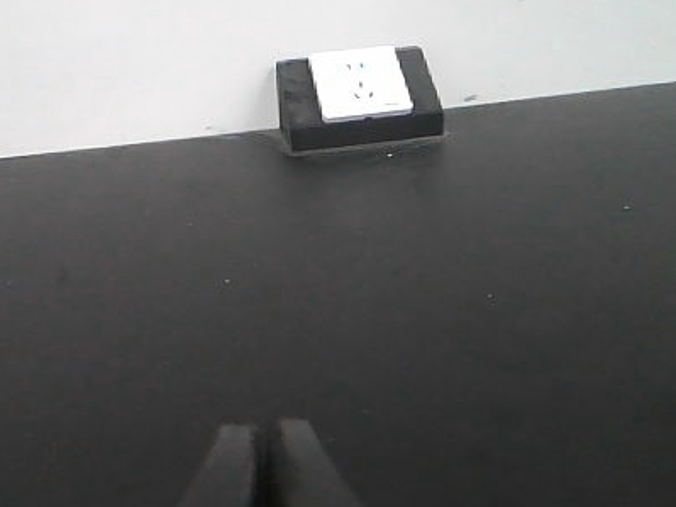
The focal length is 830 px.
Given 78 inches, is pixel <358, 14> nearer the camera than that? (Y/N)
Y.
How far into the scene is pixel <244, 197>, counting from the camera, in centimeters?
Roughly 68.3 centimeters from the viewpoint.
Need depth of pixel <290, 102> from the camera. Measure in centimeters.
79.5 centimeters or so.
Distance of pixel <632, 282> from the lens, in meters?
Depth: 0.518 meters.
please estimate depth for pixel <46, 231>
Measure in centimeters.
The depth is 63.2 centimeters.
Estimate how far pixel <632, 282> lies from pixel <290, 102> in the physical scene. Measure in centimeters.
I get 38.9 centimeters.
